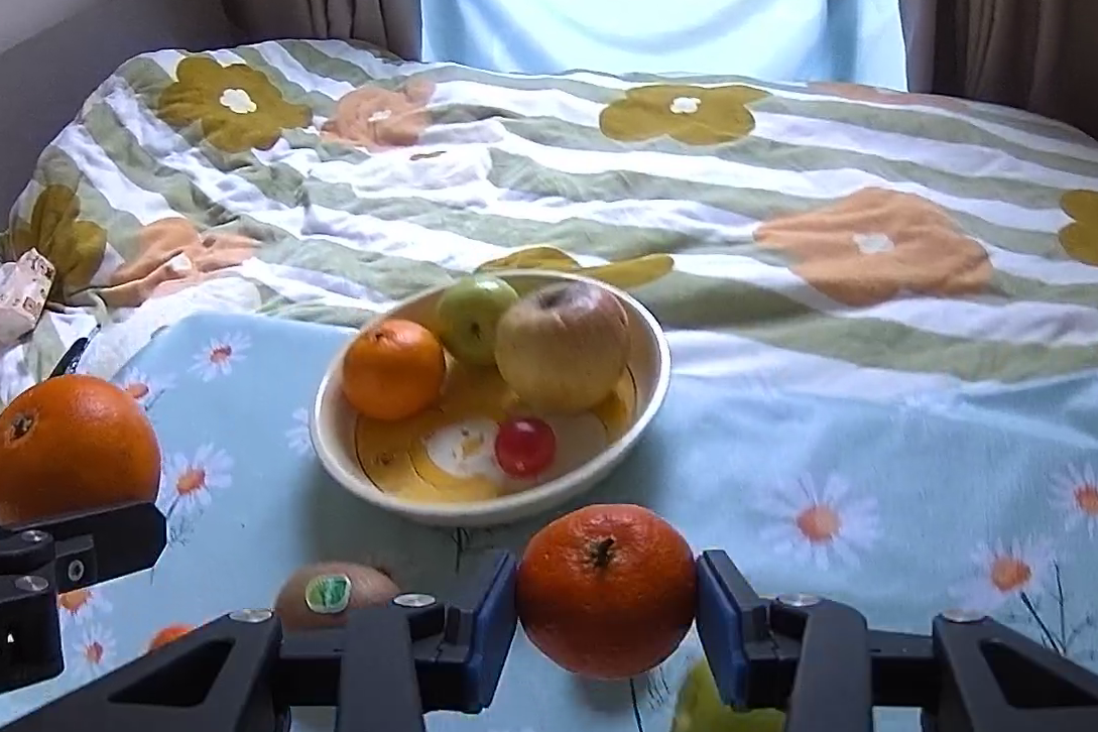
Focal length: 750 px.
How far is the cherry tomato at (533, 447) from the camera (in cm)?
37.5
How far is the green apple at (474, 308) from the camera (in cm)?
44.3
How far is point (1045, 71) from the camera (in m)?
1.19
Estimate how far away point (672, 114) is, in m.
1.17
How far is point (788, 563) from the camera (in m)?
0.34
